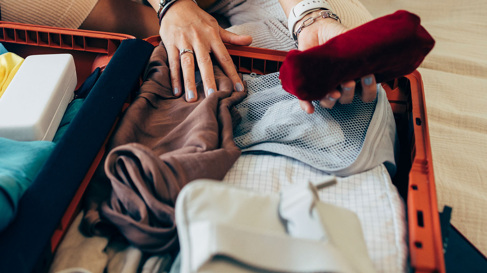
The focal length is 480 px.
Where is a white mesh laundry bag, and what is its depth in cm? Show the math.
Location: (316, 130)
Endpoints: (236, 108), (394, 144)
Apparent span = √((394 − 236)² + (144 − 108)²) = 162 px
Physical span ≈ 21.4 cm
Depth = focal length × physical span / apparent span = 480 × 21.4 / 162 = 63.4 cm
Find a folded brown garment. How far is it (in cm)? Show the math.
Location: (167, 153)
Endpoints: (127, 239), (214, 67)
Apparent span = √((214 − 127)² + (239 − 67)²) = 193 px
Physical span ≈ 23.7 cm
Depth = focal length × physical span / apparent span = 480 × 23.7 / 193 = 58.9 cm
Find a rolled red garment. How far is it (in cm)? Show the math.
Location: (358, 56)
Endpoints: (281, 81), (427, 33)
Apparent span = √((427 − 281)² + (81 − 33)²) = 154 px
Physical span ≈ 18.1 cm
Depth = focal length × physical span / apparent span = 480 × 18.1 / 154 = 56.4 cm
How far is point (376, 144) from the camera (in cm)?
60.4
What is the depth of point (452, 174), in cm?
76.7
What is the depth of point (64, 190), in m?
0.552
